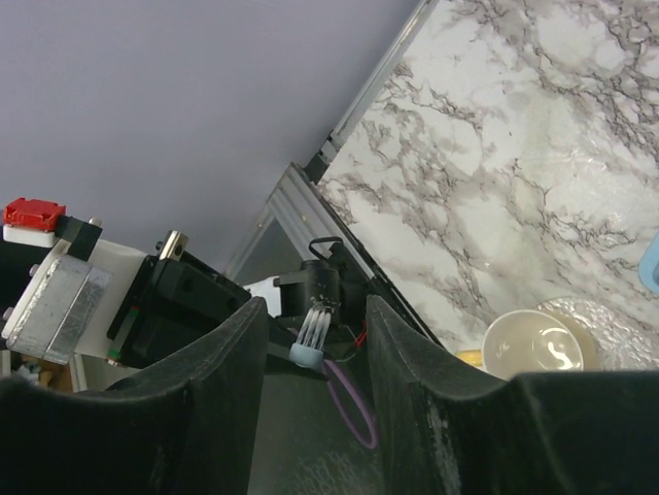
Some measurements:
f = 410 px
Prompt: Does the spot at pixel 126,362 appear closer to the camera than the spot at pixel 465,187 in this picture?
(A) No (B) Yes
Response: (B) Yes

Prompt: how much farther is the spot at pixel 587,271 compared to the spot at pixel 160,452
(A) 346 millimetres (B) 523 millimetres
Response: (A) 346 millimetres

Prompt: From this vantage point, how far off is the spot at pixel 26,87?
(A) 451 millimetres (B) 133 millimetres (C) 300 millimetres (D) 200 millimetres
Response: (A) 451 millimetres

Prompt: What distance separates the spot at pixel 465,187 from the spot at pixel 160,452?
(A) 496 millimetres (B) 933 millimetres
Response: (A) 496 millimetres

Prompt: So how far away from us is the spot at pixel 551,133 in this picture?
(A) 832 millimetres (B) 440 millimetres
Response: (B) 440 millimetres

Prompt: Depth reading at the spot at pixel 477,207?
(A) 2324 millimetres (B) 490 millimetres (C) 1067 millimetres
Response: (B) 490 millimetres

